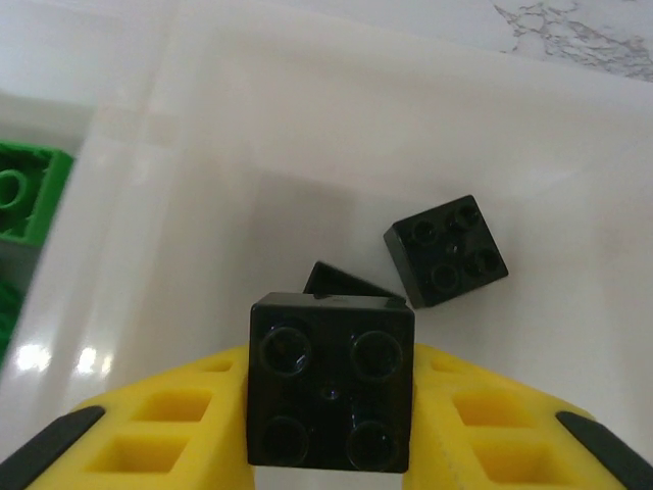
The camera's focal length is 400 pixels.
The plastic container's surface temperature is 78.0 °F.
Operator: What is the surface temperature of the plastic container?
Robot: 78.0 °F
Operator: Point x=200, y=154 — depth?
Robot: 0.093 meters
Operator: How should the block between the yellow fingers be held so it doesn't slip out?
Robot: Grip opposite sides firmly and evenly.
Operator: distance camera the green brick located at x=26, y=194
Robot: 0.129 meters
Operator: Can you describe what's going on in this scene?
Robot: A gripper with yellow fingers is holding a black toy block above a pale plastic container. More black pieces lie in the container, and some green blocks are visible off to the left. A bit of a white surface with grey marbling shows at the top right.
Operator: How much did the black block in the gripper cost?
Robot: I can't tell its price from the photo.
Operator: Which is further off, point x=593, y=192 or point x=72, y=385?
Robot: point x=593, y=192
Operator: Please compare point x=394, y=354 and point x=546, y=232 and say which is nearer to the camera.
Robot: point x=394, y=354
